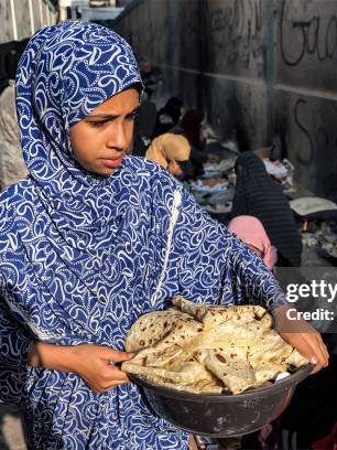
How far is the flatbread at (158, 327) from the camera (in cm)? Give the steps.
Edge pixels: (125, 348), (200, 323)
Physical span ≈ 21.6 cm
Apparent span = sqrt((200 - 125)^2 + (348 - 323)^2) = 79 px
Focal length ≈ 580 px
Distance = focal length * physical span / apparent span = 580 * 21.6 / 79 = 158.6 cm
